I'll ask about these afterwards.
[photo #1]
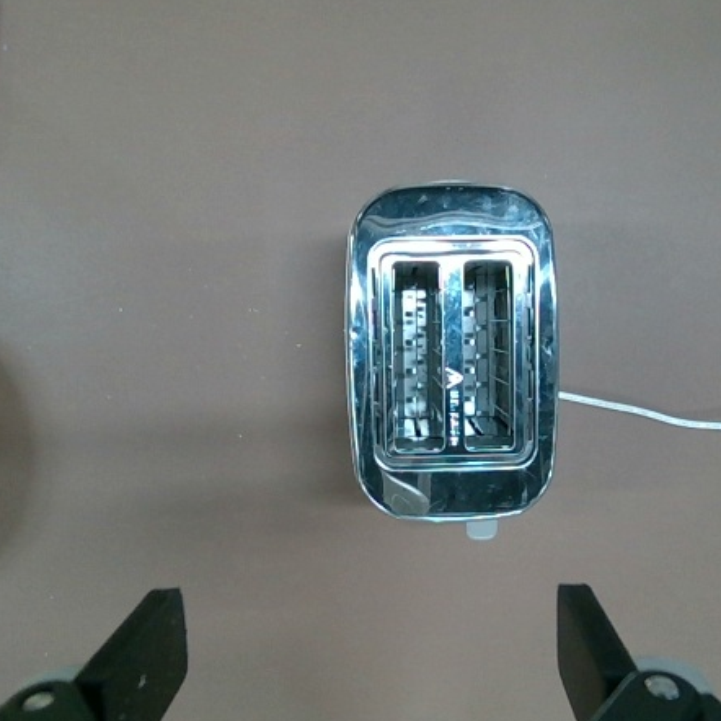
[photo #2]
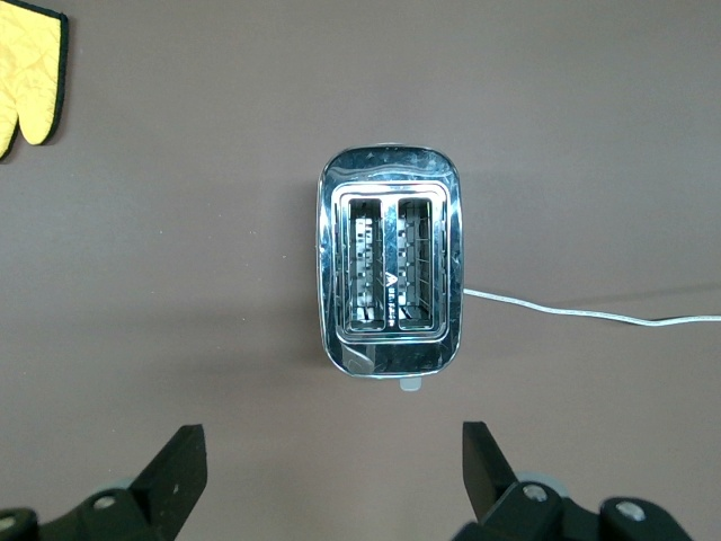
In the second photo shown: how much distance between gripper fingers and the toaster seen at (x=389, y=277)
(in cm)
31.0
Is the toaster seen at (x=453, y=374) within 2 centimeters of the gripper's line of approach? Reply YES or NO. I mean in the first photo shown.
NO
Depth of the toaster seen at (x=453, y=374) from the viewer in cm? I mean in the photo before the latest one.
46.5
